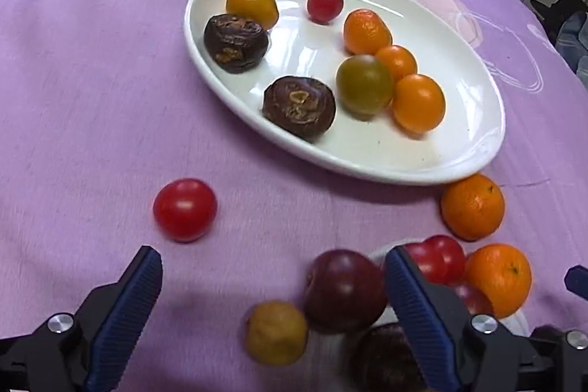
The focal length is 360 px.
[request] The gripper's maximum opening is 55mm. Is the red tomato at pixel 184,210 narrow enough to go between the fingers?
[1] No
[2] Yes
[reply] [2] Yes
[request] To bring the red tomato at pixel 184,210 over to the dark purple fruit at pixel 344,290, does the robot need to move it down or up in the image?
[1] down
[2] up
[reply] [1] down
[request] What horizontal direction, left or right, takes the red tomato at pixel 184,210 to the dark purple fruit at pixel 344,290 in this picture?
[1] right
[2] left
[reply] [1] right
